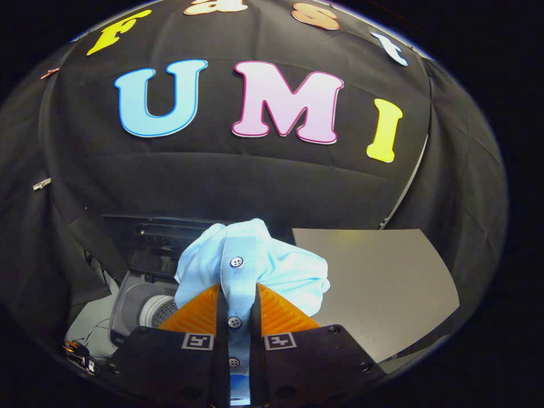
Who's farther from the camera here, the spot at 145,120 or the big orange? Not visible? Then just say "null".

null

Range to the spot at 164,251, in centimeters?

34.6 centimeters

Locate a light blue shirt with one point. Not visible? Then just say "null".

251,266

